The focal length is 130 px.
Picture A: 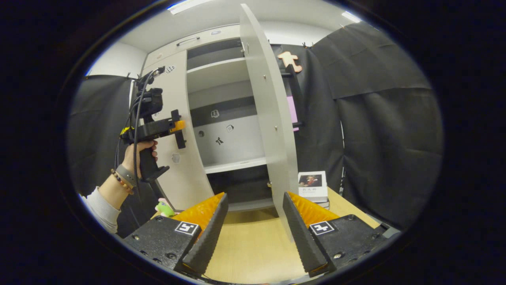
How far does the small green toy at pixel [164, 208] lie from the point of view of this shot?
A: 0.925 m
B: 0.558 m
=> B
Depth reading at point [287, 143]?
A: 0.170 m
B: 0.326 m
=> A
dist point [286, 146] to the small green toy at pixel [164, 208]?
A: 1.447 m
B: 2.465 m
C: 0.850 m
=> C
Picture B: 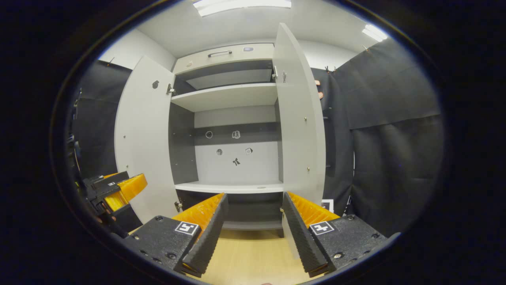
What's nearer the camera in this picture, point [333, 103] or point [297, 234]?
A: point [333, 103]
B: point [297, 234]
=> B
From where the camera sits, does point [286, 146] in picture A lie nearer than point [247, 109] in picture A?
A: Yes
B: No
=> A
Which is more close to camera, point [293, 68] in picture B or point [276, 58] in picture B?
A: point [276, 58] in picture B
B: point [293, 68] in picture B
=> B
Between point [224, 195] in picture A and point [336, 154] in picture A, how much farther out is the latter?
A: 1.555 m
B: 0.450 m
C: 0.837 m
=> C
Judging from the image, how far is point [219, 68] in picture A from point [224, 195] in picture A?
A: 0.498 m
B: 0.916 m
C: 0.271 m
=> A
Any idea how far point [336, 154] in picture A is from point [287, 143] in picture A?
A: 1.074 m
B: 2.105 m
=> A
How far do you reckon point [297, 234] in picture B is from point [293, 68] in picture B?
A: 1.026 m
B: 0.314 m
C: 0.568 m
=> B
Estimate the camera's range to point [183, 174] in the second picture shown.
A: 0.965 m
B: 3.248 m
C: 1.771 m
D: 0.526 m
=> D
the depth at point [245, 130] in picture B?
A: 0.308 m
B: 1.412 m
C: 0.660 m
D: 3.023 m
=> C
